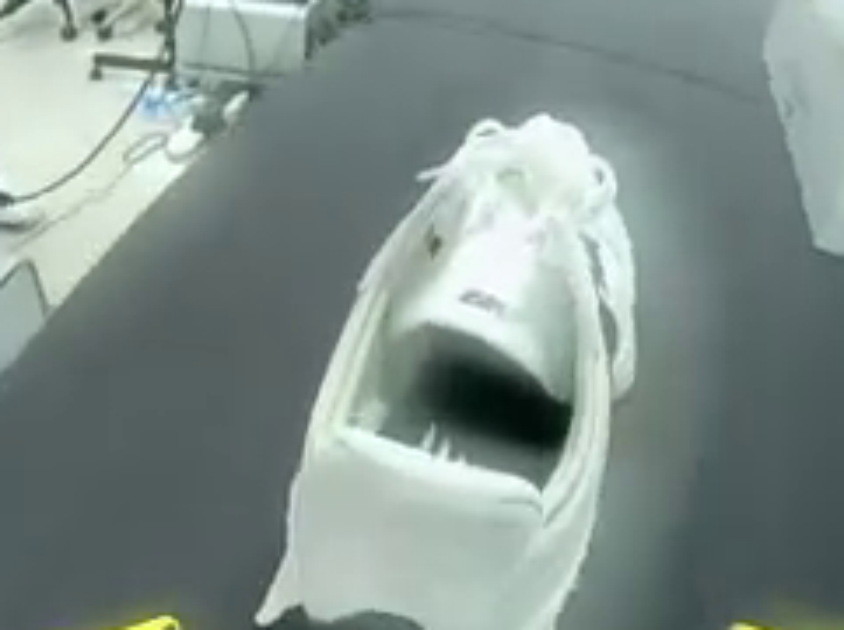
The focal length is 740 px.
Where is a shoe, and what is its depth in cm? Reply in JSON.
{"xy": [481, 362], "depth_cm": 23.2}
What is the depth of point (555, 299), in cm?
23.5
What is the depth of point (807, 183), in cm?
47.0
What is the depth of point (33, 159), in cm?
175.7
